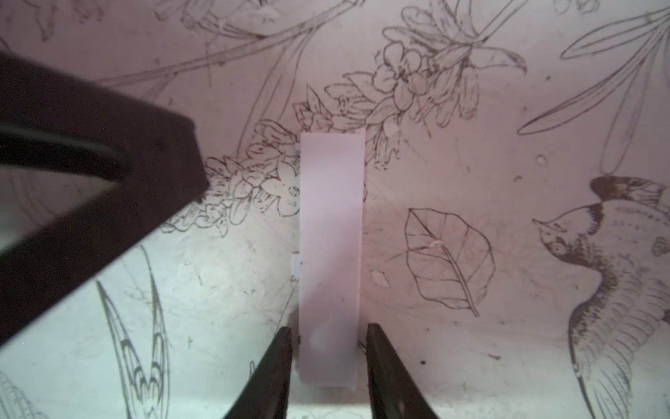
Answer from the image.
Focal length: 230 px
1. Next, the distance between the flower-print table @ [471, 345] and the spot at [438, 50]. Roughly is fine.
~11cm
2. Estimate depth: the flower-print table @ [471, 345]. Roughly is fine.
~10cm
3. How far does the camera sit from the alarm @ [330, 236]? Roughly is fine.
~9cm
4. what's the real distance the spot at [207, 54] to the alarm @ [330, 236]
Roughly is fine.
~8cm
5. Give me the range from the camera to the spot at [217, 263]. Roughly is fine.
~9cm
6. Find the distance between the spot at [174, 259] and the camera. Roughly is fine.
~9cm
